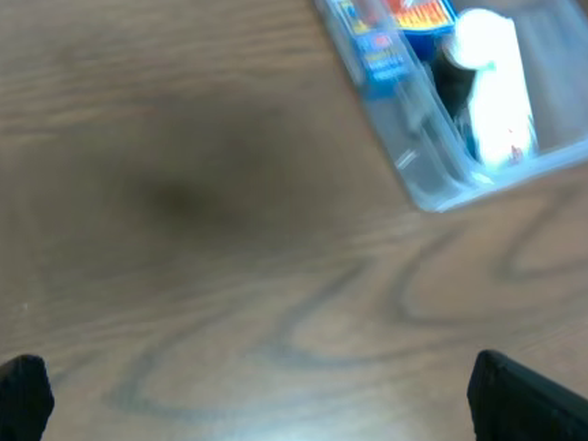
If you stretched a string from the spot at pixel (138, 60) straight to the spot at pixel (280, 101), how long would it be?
The 3D distance between the spot at pixel (138, 60) and the spot at pixel (280, 101) comes to 13.2 cm.
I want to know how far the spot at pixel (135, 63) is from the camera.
The z-distance from the camera to the spot at pixel (135, 63) is 38.0 cm.
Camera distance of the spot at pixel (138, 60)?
The range from the camera to the spot at pixel (138, 60) is 38.1 cm.
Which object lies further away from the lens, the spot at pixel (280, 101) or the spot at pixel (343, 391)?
From the camera's viewpoint, the farther of the spot at pixel (280, 101) and the spot at pixel (343, 391) is the spot at pixel (280, 101).
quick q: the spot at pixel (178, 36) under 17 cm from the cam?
no
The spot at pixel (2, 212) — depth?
From where the picture was taken, the spot at pixel (2, 212) is about 32.9 cm away.
